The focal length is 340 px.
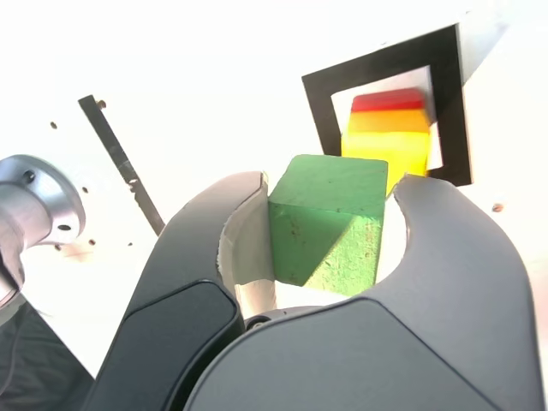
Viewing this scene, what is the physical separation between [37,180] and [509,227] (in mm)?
417

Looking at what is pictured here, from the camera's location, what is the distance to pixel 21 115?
31.1 centimetres

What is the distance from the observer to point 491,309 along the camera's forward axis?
2.31 inches

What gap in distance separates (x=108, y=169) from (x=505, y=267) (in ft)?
1.067

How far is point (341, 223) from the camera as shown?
0.104 metres

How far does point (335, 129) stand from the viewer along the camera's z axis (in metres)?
0.243

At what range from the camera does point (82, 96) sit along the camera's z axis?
283 millimetres

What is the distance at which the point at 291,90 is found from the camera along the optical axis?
0.236 metres

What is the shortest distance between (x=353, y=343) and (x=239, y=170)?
0.767 feet

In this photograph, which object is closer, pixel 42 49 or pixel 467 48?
pixel 467 48

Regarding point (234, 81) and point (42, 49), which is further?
point (42, 49)

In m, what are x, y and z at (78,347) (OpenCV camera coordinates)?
(-0.299, 0.218, 0.511)

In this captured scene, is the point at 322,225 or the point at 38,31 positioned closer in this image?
the point at 322,225

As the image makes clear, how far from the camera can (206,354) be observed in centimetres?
6.1

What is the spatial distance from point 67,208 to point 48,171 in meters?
0.040

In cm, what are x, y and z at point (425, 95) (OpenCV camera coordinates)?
(10.1, -7.2, 21.6)

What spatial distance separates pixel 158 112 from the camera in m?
0.272

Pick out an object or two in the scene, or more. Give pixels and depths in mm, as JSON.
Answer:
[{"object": "green cube", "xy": [330, 217], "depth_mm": 104}, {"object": "red cube", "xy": [390, 101], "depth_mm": 193}, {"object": "yellow cube", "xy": [390, 143], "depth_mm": 166}]
